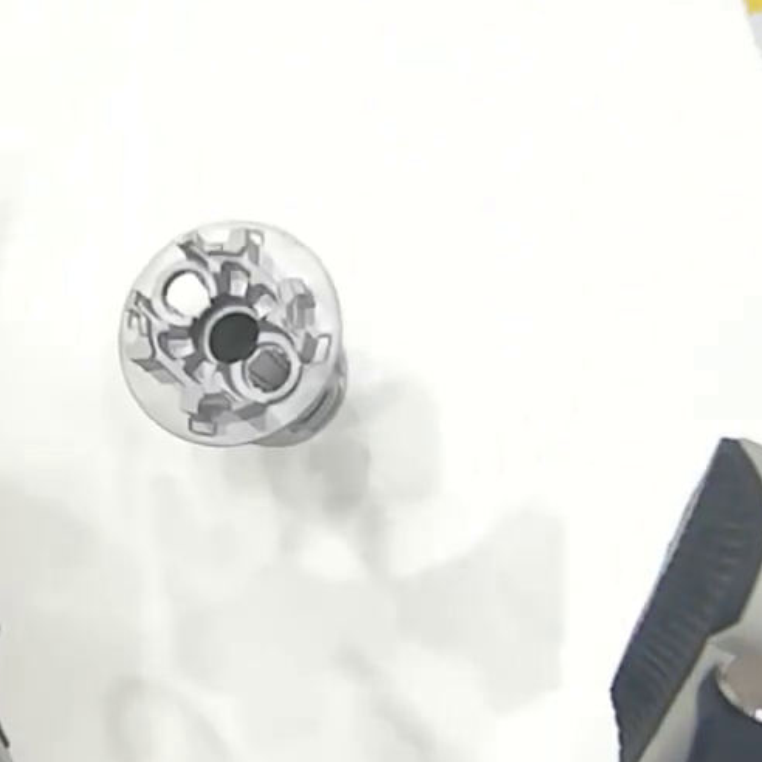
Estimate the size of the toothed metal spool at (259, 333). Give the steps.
Real span ≈ 5.8 cm
Endpoints: (119, 337), (341, 331)
Span in the image = √((341 − 119)² + (337 − 331)²) = 222 px
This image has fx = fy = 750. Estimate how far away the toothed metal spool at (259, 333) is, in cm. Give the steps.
Distance = focal length × real span ÷ span in the image = 750 × 5.8 ÷ 222 = 19.6 cm
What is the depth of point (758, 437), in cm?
21.6
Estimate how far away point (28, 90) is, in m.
0.27
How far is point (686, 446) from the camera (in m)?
0.22
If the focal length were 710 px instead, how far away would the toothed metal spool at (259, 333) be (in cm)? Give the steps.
Distance = focal length × real span ÷ span in the image = 710 × 5.8 ÷ 222 = 18.5 cm
